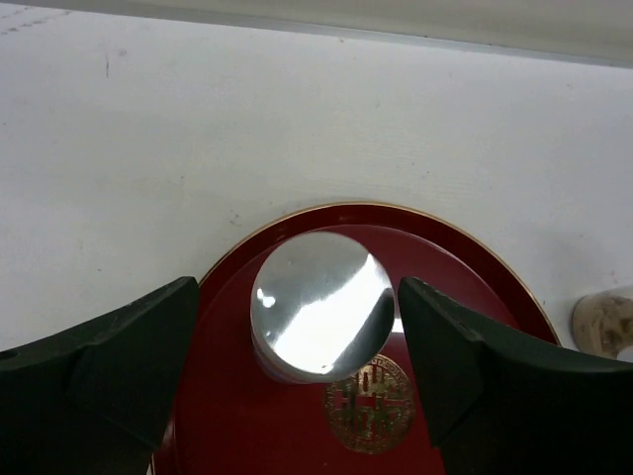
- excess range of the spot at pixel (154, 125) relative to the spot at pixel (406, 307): 21 centimetres
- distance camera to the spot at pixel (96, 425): 8 centimetres
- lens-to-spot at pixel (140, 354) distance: 10 centimetres
